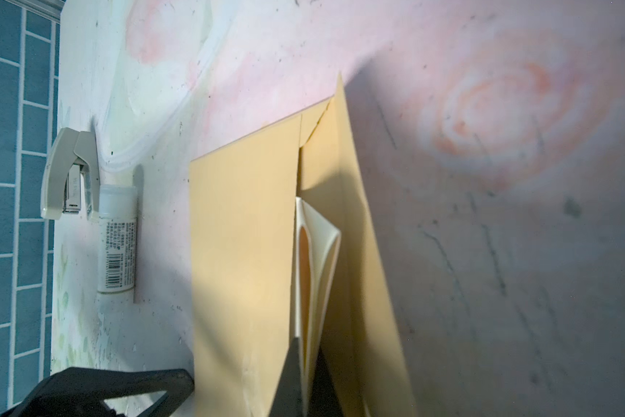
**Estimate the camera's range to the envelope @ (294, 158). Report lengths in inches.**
approximately 4.1 inches

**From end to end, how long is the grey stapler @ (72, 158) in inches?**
approximately 3.7 inches

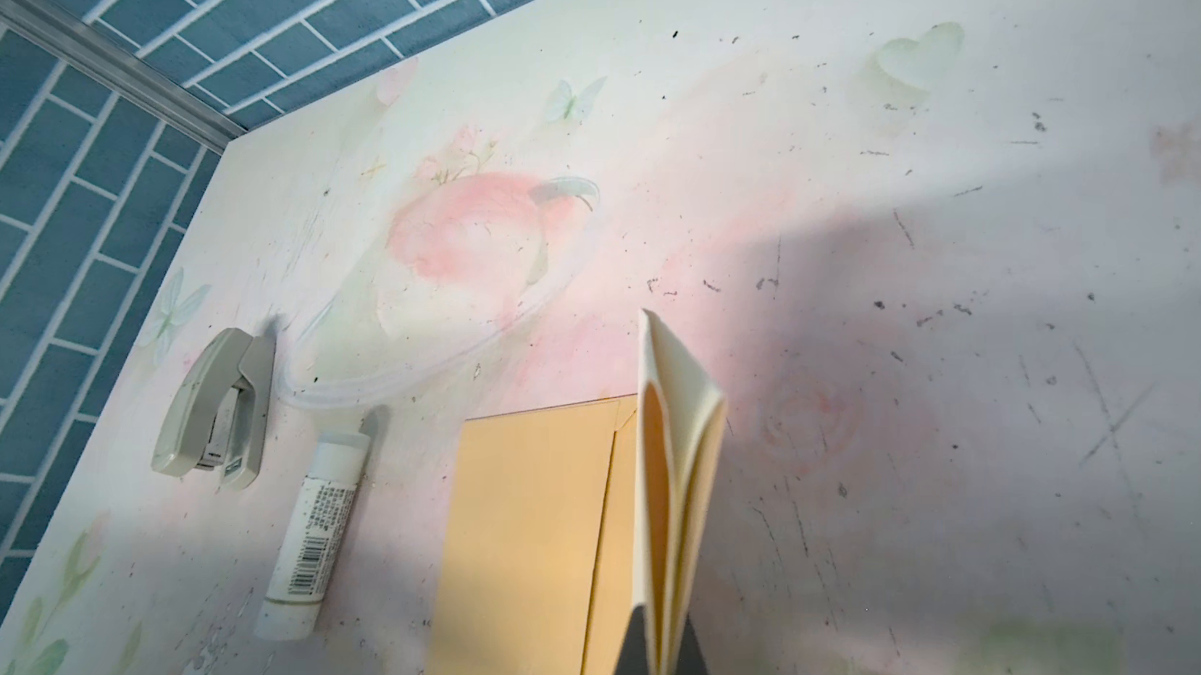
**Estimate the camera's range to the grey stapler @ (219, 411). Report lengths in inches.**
approximately 12.9 inches

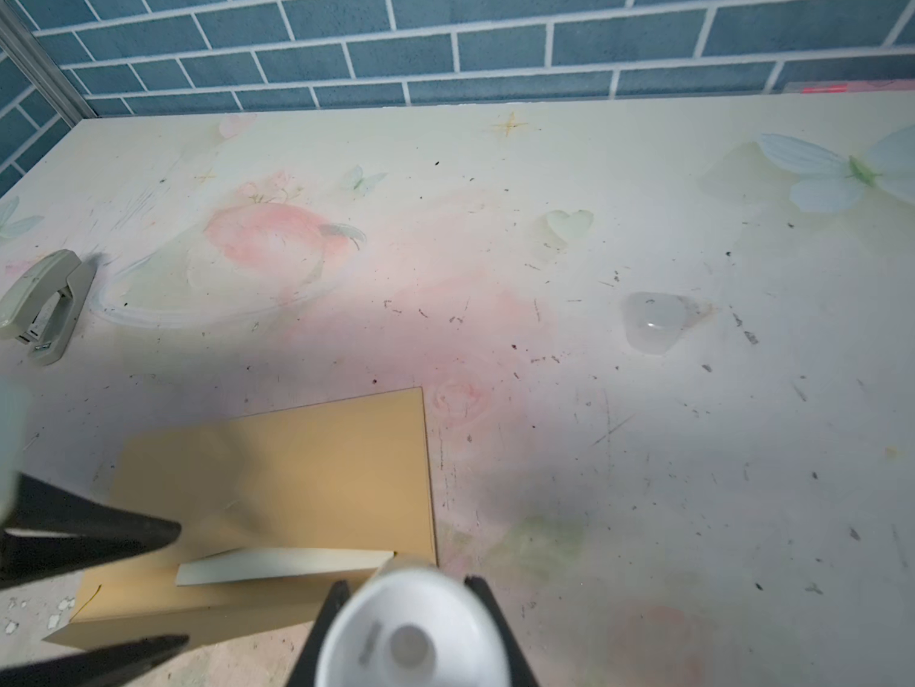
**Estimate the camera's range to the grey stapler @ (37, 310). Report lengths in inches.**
approximately 13.8 inches

